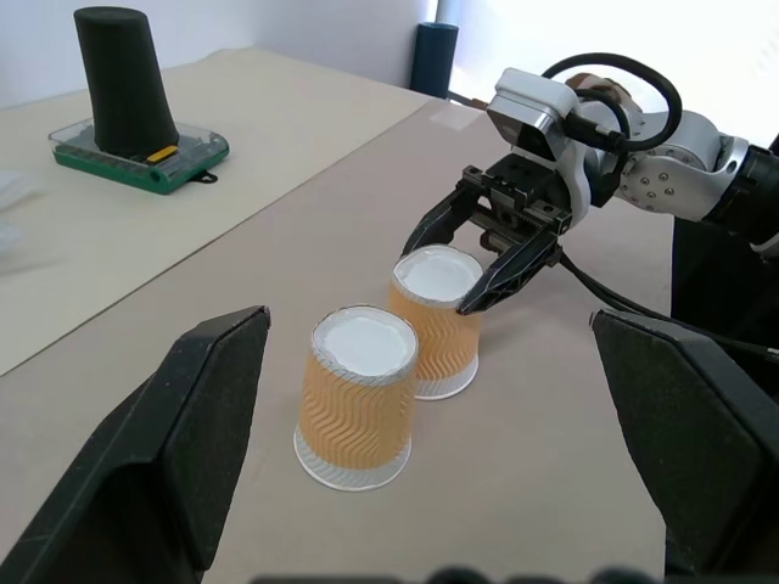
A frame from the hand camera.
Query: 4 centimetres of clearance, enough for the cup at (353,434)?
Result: No
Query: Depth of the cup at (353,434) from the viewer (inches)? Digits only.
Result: 9.2
